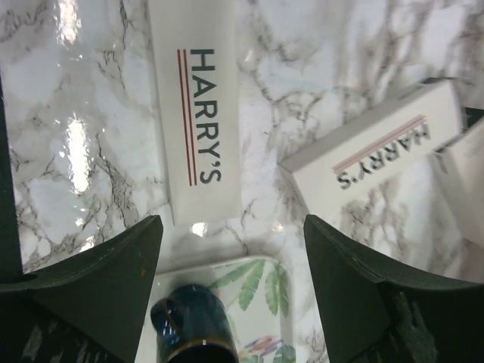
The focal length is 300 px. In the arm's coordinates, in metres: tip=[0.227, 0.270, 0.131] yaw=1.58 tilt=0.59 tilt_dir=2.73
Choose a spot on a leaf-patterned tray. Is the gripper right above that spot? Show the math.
Leaf-patterned tray: pixel (252, 285)
Where the gripper would land: (205, 172)
Gap right in the picture ≈ 0.047 m
Gap up in the picture ≈ -0.138 m
Picture right, in the arm's axes = (cos(yaw), sin(yaw)) = (cos(1.58), sin(1.58)) = (-0.009, 1.000)
Picture up, in the arm's axes = (-sin(yaw), cos(yaw)) = (-1.000, -0.009)
Move = gap right × picture right + gap up × picture up = 0.047 × (-0.009, 1.000) + (-0.138) × (-1.000, -0.009) = (0.138, 0.048) m
New position = tip + move = (0.227, 0.270) + (0.138, 0.048) = (0.365, 0.318) m
Distance to move = √(0.138² + 0.048²) = 0.146 m
Lined up (within 0.02 m)? 0.146 ≥ 0.02, so no
